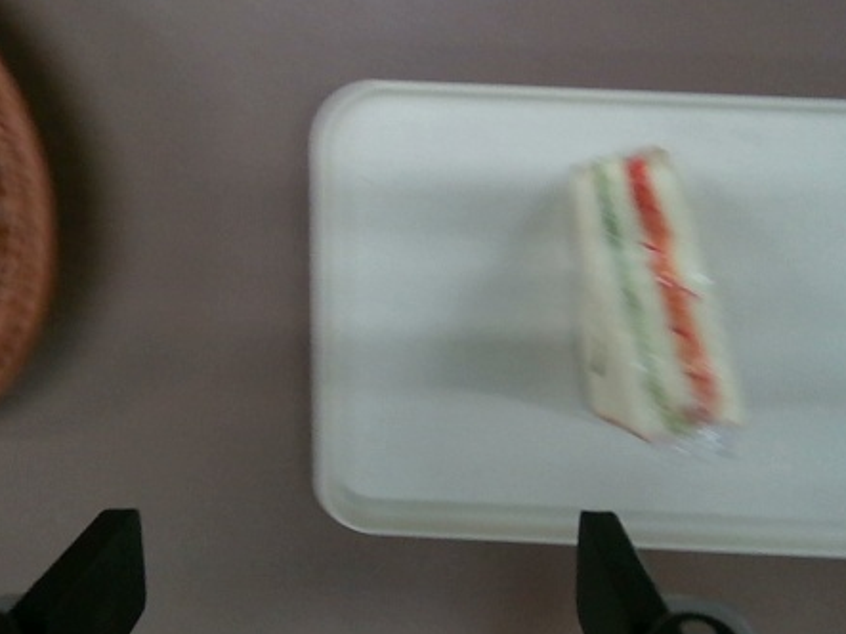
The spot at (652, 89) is 0 mm above the table.
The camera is 394 mm above the table.
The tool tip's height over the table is 253 mm.
